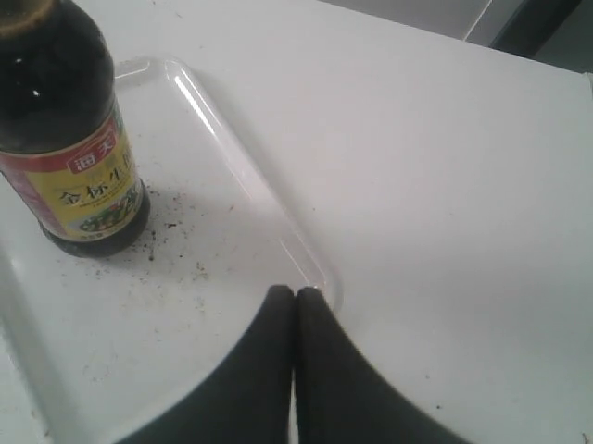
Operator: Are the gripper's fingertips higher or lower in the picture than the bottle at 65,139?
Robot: In the picture, the gripper's fingertips appear lower than the bottle at 65,139.
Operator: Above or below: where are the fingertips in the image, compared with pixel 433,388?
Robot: In the image, the fingertips are above pixel 433,388.
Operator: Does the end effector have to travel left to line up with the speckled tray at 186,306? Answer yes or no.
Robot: yes
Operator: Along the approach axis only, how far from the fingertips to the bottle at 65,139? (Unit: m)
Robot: About 0.085 metres.
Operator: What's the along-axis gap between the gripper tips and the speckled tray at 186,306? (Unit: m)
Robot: 0.157 metres ahead.
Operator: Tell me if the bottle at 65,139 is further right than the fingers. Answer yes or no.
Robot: no
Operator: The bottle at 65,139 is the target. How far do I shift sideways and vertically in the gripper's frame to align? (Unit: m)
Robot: The gripper should go 0.092 metres left and 0.030 metres up.
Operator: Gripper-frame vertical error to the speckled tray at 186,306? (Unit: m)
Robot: Go 0.097 metres down.
